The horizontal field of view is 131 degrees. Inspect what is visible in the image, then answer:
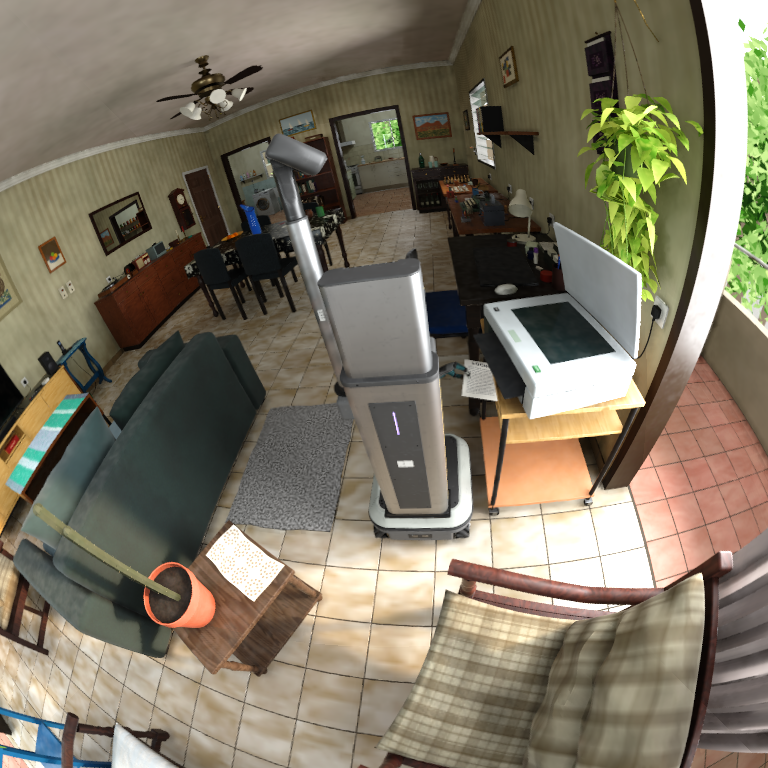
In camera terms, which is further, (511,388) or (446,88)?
(446,88)

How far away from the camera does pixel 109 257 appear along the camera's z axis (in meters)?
3.34

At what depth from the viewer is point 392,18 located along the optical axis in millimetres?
1955

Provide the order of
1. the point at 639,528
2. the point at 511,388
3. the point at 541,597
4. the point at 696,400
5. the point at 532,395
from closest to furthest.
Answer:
the point at 532,395
the point at 511,388
the point at 541,597
the point at 639,528
the point at 696,400

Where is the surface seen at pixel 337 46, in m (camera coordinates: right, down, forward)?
(-0.575, -4.171, 2.600)

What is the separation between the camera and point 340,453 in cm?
181.9

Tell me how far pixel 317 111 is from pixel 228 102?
3.22 m

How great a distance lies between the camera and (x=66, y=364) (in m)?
2.51

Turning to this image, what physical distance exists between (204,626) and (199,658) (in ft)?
0.41

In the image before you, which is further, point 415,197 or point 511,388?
point 415,197

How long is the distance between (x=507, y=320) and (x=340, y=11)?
3.32 meters

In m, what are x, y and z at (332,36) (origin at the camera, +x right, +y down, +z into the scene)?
(-0.572, -3.858, 2.241)

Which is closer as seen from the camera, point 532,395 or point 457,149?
point 532,395

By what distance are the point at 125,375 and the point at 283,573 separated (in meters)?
3.60

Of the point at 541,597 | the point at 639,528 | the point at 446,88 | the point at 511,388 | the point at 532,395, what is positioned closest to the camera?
the point at 532,395

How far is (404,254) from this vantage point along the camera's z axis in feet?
13.16

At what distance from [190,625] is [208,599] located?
4.69 inches

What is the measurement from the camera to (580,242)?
0.82m

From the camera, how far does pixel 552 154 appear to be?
1474 millimetres

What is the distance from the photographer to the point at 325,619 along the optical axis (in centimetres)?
114.8

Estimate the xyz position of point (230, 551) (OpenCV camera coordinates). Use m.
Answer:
(-0.571, 0.623, 1.048)

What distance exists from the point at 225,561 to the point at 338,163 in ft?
21.62

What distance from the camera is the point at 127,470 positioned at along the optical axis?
3.504ft
